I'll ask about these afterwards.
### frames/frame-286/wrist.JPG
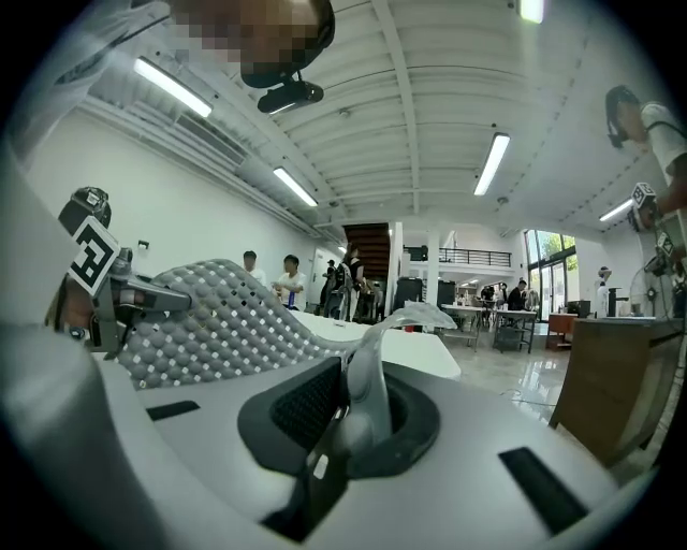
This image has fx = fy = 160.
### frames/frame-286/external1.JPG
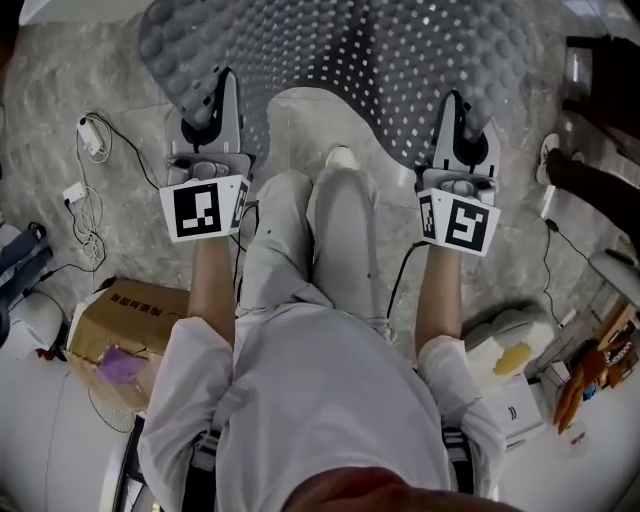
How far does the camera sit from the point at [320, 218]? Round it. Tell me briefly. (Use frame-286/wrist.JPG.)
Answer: About 13 ft.
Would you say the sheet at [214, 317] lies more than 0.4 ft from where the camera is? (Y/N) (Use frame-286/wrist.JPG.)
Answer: Y
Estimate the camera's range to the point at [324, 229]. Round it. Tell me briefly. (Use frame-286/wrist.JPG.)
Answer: Depth: 14 ft.
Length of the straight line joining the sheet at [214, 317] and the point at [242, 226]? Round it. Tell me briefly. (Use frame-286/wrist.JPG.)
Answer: About 11 ft apart.
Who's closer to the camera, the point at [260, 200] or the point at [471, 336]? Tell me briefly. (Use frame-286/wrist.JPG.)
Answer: The point at [471, 336] is closest.
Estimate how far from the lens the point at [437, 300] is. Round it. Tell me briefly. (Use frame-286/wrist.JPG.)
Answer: It's about 10 ft away.
